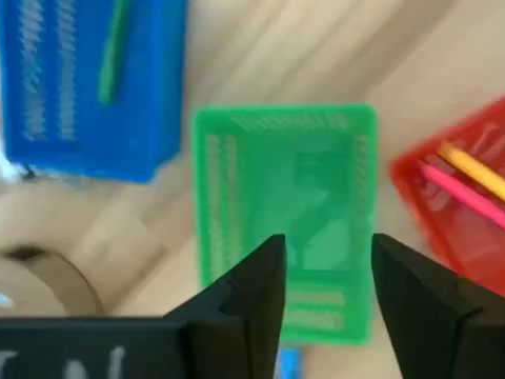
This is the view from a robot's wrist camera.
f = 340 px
Which side of the green marker near column 109, row 74 is the pink marker near column 481, row 204 not on, right or left? Left
On a slide of this picture viewed from its reverse side, which way from the pink marker near column 481, row 204 is the green marker near column 109, row 74, right or left? Right
